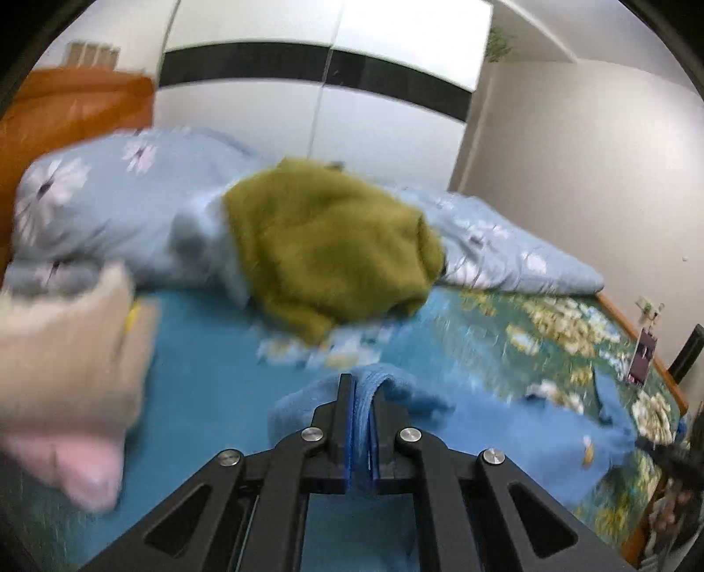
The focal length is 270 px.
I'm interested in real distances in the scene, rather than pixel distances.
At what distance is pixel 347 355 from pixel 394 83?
173.1 centimetres

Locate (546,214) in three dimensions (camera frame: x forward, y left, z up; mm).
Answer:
(1947, -1780, 889)

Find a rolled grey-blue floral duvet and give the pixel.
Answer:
(110,207)

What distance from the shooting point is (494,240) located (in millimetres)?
749

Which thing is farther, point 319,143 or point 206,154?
point 319,143

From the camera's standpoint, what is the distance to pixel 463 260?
0.595 m

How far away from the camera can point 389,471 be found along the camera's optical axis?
6.6 cm

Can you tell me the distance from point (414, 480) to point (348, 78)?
181.2 centimetres

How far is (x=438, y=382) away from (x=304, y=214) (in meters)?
0.293

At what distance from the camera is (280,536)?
1.60 inches

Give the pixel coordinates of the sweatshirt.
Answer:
(383, 387)

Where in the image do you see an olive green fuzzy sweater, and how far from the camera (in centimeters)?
(335, 247), 36.1 centimeters

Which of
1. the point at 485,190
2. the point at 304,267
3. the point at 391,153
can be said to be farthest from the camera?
the point at 485,190

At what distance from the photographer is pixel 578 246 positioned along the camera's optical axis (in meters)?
1.660

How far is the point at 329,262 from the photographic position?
36.2cm

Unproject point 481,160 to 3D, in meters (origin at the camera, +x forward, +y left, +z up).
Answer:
(2.695, -1.535, 1.821)

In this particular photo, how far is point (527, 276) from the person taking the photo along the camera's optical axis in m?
0.620

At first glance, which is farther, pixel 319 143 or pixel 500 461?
pixel 319 143

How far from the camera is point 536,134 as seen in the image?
1.826m

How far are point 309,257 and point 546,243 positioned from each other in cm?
115.3
